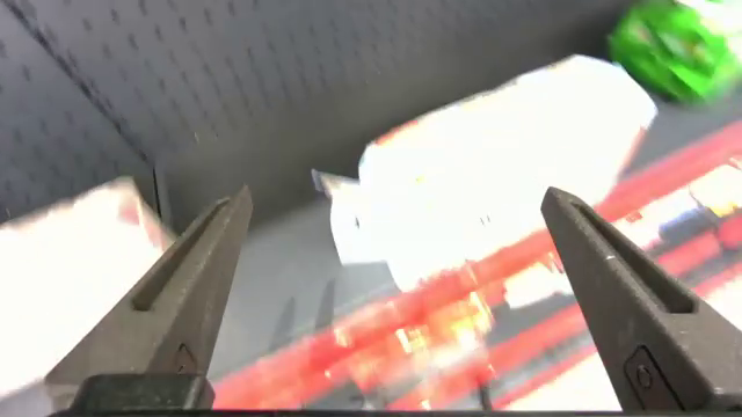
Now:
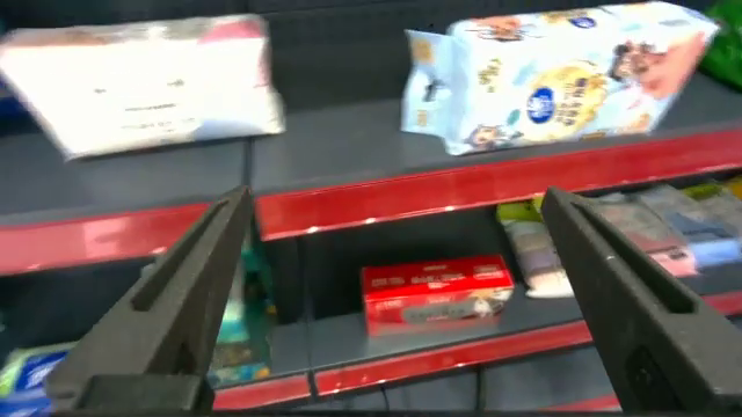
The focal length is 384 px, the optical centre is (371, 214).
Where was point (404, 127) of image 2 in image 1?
[342, 260]
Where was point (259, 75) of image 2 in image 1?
hidden
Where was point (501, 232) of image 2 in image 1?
hidden
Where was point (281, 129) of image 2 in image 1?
hidden
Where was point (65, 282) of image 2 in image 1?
out of view
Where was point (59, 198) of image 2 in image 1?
out of view
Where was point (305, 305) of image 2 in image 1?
hidden
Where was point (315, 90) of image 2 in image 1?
hidden
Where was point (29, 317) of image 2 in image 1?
out of view
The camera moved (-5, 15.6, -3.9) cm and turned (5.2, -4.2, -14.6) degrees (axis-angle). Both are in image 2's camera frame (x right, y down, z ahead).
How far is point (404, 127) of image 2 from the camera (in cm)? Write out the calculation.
Match in image 1: (342, 260)
Lens distortion: small
Corrected for the turn = (342, 260) rotated by (-5.2, 4.2, 14.6) degrees = (354, 290)
Shift in y = 290 - 127 = 163 px
Pixels from centre = 290 - 214 = 76 px
Depth = (focal length * move down - pixels from centre * move ahead) / shift = (384 * 15.6 - 76 * (-3.9)) / 163 = (5990.4 - (-296.4)) / 163 = 6286.8 / 163 = 38.6 cm
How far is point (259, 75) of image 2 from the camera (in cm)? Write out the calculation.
Match in image 1: hidden, so can't triangulate
Estimated depth: about 34.2 cm
